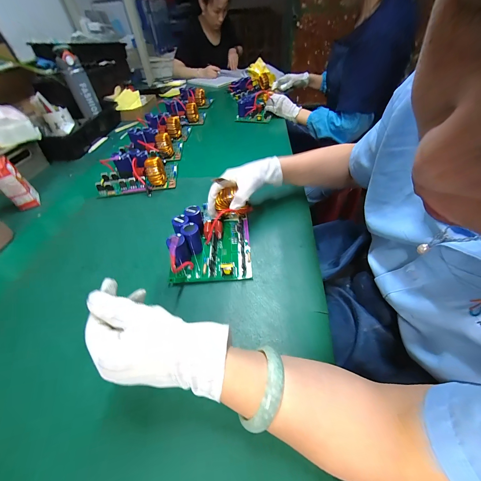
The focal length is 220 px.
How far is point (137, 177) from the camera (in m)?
0.534
